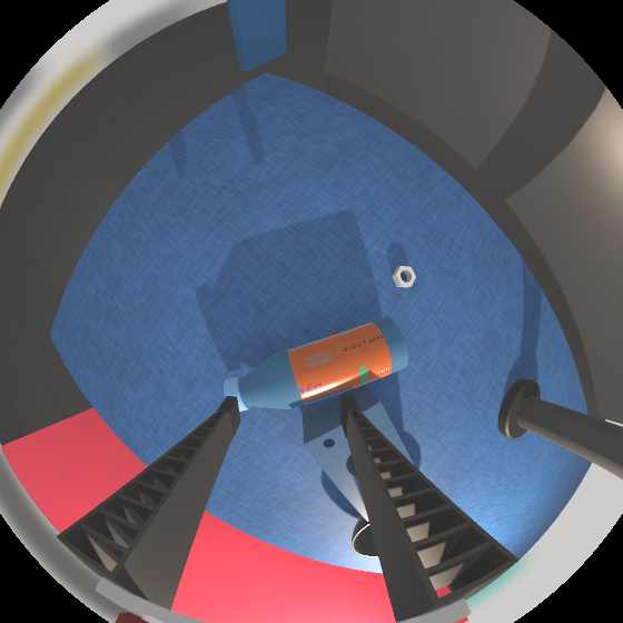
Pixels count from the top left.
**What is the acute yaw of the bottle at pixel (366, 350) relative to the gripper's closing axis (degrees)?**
About 17°.

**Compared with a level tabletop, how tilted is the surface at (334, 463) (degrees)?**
About 0°.

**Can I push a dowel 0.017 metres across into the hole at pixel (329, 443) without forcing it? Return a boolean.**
False

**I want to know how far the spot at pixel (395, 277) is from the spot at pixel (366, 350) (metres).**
About 0.086 metres.

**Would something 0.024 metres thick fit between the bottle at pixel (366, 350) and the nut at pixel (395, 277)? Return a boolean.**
True

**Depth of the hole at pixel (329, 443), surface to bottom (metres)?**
About 0.011 metres.

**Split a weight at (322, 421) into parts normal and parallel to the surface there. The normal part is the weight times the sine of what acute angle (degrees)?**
About 0°.

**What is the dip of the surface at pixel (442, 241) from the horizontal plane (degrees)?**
About 0°.

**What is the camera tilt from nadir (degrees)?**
About 4°.

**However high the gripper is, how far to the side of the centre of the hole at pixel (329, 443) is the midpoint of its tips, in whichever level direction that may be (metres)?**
About 0.048 metres.

